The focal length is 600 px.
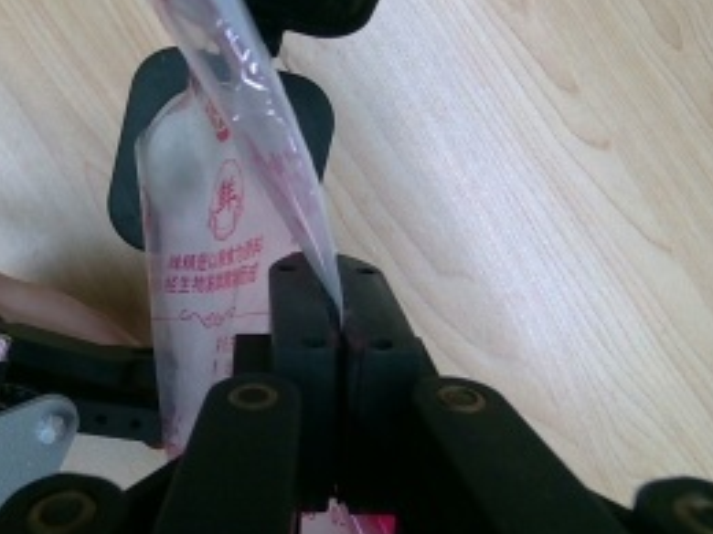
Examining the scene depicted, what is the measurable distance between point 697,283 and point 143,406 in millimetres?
295

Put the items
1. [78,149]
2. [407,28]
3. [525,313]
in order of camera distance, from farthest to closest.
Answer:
[525,313]
[407,28]
[78,149]

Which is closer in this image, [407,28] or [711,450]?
[407,28]

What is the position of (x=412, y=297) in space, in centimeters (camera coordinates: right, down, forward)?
(2.7, 1.5, 31.0)

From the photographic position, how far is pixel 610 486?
0.339m

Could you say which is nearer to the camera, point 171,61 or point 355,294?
point 355,294

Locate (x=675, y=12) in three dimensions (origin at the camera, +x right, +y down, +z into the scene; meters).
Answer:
(0.158, -0.128, 0.327)

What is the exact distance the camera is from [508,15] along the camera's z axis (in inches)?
12.20

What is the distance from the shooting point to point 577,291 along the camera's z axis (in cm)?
32.7

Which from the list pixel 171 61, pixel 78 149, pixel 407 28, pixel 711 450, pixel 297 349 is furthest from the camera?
pixel 711 450

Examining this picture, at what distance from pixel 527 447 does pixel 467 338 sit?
0.828 ft

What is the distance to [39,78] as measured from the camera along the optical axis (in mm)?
267

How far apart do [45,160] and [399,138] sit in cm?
17.3

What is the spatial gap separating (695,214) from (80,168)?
1.029 ft

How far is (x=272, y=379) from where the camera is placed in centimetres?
7.6

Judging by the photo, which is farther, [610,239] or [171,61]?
[610,239]

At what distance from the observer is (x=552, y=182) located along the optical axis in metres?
0.320

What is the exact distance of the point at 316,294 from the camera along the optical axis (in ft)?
0.330

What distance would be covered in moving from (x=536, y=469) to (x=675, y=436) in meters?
0.326

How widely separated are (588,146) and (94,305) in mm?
261

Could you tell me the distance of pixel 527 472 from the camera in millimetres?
64

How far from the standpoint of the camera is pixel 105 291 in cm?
28.0

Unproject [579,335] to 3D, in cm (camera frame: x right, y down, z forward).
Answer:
(11.5, 3.6, 32.9)
